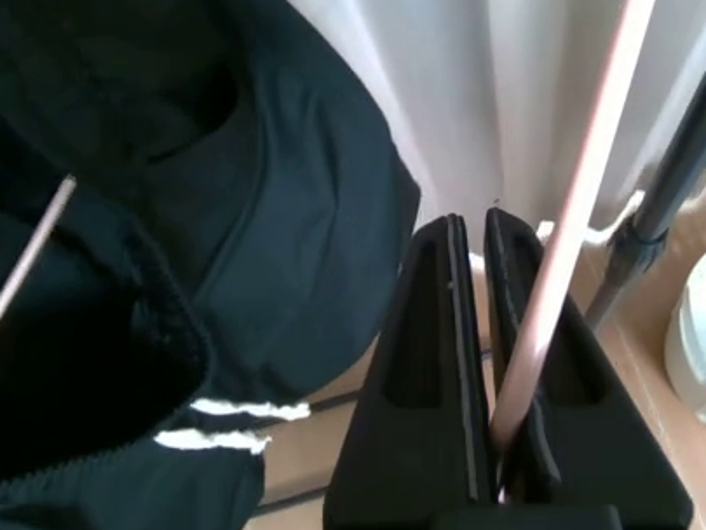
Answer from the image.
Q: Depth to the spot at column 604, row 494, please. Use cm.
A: Approximately 7.1 cm.
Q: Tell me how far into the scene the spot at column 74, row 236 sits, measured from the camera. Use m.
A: I'd say 0.274 m.
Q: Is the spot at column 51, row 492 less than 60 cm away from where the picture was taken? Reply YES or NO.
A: YES
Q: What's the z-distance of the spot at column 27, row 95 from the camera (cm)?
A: Estimated at 21.7 cm.
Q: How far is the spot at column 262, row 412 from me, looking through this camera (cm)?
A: I'd say 37.0 cm.
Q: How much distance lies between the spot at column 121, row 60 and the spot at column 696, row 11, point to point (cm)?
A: Straight line: 59.1 cm.
